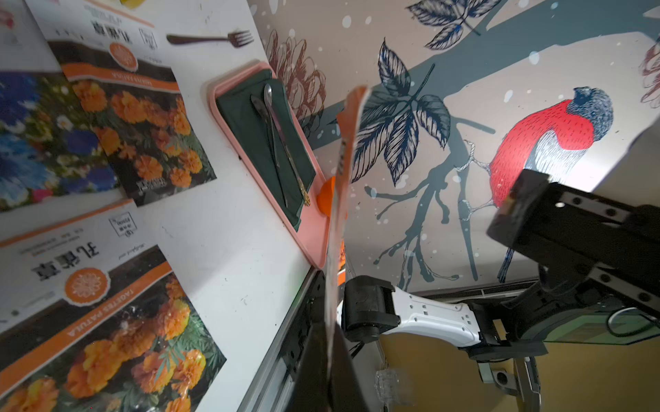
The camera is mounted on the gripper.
point [448, 192] / the dark green cloth @ [243, 136] distance (cm) = 52.3
estimated depth of the dark green cloth @ [243, 136] (cm) = 36.5
extra depth of point [448, 192] over point [201, 242] (cm) = 35.4
measured depth of point [206, 88] (cm) = 33.1
point [207, 195] camera depth (cm) = 28.1
lens-to-point [403, 247] distance (cm) = 69.0
d(point [403, 247], point [201, 242]) (cm) = 57.4
